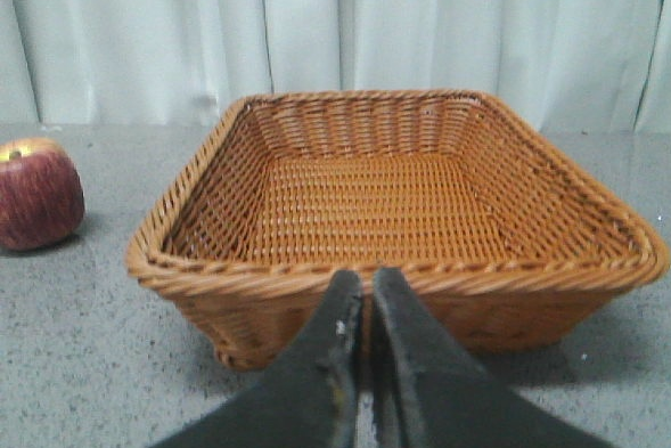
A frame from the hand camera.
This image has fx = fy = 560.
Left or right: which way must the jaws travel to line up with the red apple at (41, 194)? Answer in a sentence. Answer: In this image, the red apple at (41, 194) sits on the gripper's left.
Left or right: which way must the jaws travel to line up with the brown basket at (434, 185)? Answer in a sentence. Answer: In this image, the brown basket at (434, 185) sits on the gripper's right.
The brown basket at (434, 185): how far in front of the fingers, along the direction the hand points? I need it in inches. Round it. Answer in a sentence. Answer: For the fingertips to be even with the brown basket at (434, 185), the arm must advance 13 in.
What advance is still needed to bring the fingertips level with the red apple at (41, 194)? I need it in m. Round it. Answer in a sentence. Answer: The approach-axis offset between the TCP and the red apple at (41, 194) is 0.24 m.
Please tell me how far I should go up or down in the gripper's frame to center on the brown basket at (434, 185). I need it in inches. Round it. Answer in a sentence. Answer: The up/down move of the end effector in its own frame that lines it up with the brown basket at (434, 185) is 4 in down.
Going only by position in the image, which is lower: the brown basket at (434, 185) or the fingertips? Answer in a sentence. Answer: The fingertips are lower in the image.
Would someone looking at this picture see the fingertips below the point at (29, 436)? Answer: No.
